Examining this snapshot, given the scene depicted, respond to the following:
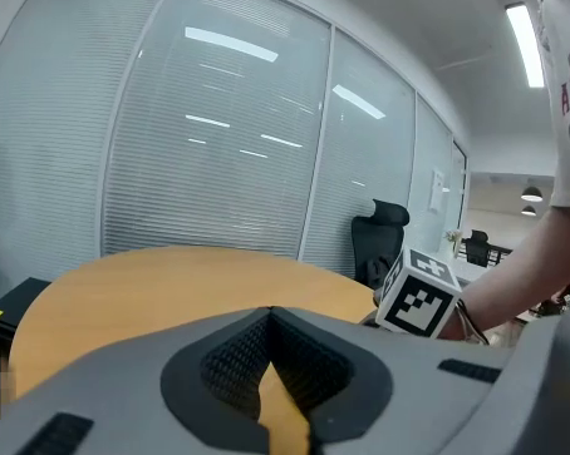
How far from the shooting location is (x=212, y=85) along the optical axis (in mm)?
741

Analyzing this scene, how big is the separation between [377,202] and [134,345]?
4.254ft

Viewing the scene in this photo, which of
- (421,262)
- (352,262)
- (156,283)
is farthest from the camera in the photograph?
(352,262)

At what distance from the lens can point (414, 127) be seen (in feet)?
4.817

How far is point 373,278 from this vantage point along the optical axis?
41.75 inches

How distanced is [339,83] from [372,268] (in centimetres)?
120.0

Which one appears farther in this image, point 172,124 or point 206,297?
point 172,124

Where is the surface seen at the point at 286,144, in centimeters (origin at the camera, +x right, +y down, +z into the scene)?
(1.4, -44.7, 96.8)

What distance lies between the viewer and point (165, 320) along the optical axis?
326 mm

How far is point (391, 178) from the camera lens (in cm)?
139.1

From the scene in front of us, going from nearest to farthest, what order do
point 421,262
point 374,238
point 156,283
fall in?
point 421,262 < point 156,283 < point 374,238

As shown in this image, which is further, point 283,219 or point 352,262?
point 352,262

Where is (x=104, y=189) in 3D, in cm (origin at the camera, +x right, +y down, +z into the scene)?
(-81.0, -16.2, 63.4)

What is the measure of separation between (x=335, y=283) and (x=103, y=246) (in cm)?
105.9

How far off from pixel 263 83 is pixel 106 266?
1.073 meters

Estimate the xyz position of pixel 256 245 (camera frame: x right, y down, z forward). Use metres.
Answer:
(-0.151, 0.096, 1.010)

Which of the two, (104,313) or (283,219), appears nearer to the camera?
(104,313)

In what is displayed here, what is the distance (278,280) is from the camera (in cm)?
66.4

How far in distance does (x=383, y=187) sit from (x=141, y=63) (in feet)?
5.593

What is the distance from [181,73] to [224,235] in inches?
32.99

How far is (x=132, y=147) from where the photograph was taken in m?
0.653

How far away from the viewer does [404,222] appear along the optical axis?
1237 millimetres

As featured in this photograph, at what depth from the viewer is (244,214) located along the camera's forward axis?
0.947 metres
